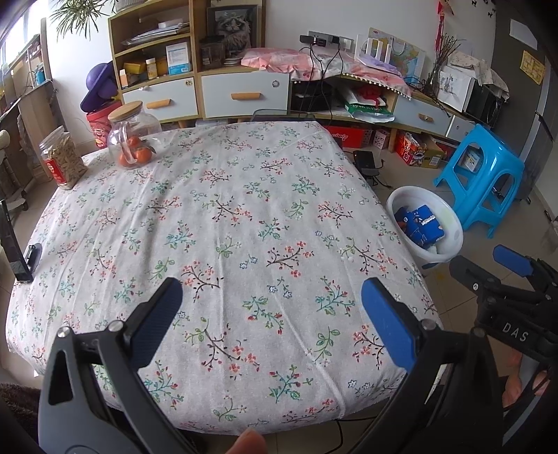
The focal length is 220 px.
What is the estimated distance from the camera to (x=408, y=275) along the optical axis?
0.247 metres

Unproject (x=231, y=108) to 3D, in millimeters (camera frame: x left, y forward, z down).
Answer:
(174, 835, -483)

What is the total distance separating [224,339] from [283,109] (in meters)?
0.905

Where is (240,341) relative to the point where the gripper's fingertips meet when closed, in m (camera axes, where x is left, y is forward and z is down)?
(0.032, 0.066, 0.092)

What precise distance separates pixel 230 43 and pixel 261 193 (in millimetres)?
974

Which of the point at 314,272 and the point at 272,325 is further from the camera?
the point at 314,272

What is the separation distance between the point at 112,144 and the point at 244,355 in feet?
1.491

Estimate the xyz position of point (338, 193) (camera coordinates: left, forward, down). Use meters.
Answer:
(-0.115, 0.354, -0.045)

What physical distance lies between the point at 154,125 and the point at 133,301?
1.194 ft

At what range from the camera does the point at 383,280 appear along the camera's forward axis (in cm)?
24.3

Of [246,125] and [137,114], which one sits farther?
[246,125]

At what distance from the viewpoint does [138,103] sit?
34.0 centimetres

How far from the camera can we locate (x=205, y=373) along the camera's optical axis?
16.9 cm

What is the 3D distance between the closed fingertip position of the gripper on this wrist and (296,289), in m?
0.123

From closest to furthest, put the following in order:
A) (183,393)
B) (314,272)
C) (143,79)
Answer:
(183,393) → (314,272) → (143,79)

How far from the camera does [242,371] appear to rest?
0.174m

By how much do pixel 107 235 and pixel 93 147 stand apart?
105.1 centimetres

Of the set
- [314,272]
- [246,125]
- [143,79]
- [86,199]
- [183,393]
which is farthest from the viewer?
[143,79]

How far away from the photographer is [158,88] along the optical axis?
70.9cm

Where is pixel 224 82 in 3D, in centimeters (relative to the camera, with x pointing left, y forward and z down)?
(19.2, 73.9, -56.4)

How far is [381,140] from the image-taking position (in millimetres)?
1087

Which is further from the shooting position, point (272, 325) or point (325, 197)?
point (325, 197)

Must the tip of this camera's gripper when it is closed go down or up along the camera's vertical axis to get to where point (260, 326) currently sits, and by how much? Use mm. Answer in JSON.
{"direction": "down", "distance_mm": 79}

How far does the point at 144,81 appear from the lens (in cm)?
70.2

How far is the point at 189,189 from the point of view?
352 millimetres

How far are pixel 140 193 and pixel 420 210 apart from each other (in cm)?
58.1

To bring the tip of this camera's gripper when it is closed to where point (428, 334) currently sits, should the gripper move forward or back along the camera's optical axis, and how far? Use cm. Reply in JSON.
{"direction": "back", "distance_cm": 7.6}
